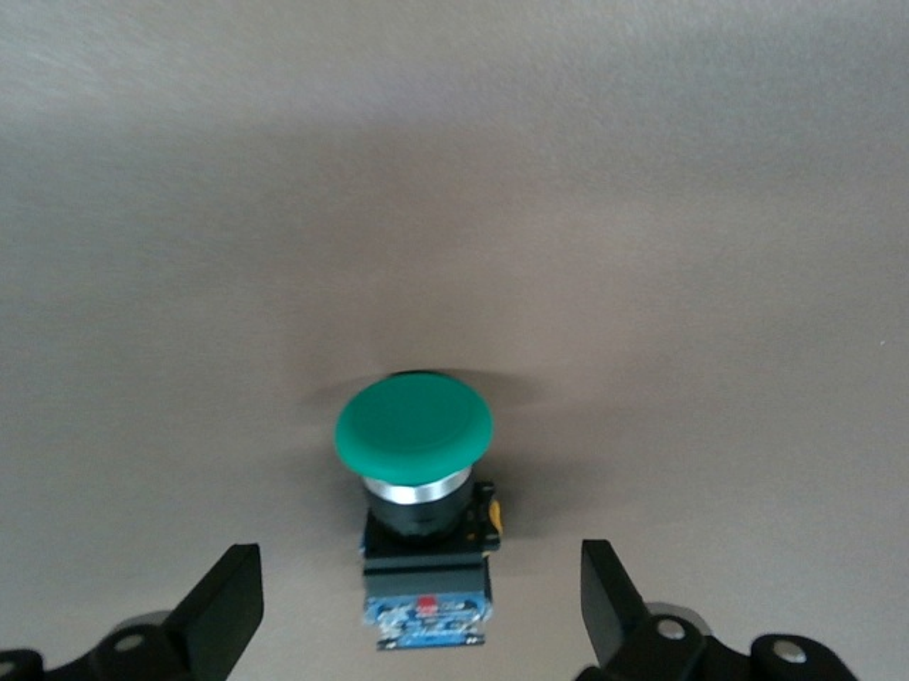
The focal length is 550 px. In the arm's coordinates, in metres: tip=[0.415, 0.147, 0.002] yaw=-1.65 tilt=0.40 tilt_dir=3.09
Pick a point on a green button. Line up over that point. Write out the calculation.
Green button: pixel (415, 429)
Going straight down, the gripper lands at: (424, 554)
Error right in the image ≈ 0.001 m
Error up in the image ≈ 0.052 m
Image right, in the arm's axes = (cos(yaw), sin(yaw)) = (cos(-1.65), sin(-1.65)) = (-0.079, -0.997)
Image up, in the arm's axes = (-sin(yaw), cos(yaw)) = (0.997, -0.079)
Move = error right · image right + error up · image up = 0.001 · (-0.079, -0.997) + 0.052 · (0.997, -0.079) = (0.052, -0.005) m
Goal = tip + move = (0.415, 0.147) + (0.052, -0.005) = (0.467, 0.142) m
Distance to move = √(0.052² + (-0.005)²) = 0.052 m
Lined up already (within 0.02 m)? 0.052 ≥ 0.02, so no
